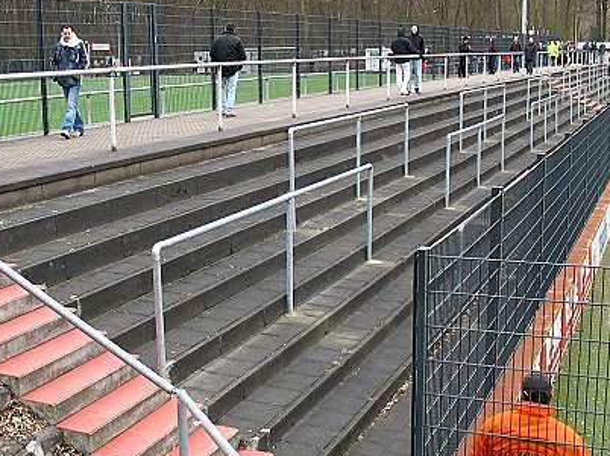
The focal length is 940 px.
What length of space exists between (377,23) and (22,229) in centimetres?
2211

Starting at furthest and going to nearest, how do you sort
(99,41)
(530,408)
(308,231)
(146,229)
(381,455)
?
(99,41)
(308,231)
(146,229)
(381,455)
(530,408)

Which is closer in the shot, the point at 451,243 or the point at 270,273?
the point at 451,243

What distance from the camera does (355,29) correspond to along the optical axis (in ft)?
84.8

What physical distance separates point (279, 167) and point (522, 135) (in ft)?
31.3

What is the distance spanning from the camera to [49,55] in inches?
486

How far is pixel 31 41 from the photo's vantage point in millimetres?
12080

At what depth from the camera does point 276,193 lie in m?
9.76

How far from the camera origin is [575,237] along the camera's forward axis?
11.3 meters

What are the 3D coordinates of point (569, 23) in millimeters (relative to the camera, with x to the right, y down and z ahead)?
(18441, -14274, 66449)

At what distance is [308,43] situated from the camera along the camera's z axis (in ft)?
73.6

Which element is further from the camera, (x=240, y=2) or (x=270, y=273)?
(x=240, y=2)

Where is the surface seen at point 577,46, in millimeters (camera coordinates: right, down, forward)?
(15256, -10203, 53430)

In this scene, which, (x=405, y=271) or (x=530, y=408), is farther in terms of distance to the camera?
(x=405, y=271)

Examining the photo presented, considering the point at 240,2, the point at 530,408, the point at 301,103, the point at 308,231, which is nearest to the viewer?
the point at 530,408

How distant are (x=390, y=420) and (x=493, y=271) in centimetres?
168

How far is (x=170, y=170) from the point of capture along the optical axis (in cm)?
949

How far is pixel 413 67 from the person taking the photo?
20640mm

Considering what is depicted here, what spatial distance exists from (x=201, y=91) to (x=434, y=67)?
1554cm

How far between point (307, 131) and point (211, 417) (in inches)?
291

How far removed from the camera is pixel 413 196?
12156mm

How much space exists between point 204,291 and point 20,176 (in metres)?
1.88

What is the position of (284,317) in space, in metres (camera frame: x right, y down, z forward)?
(-0.16, 0.72, 7.51)
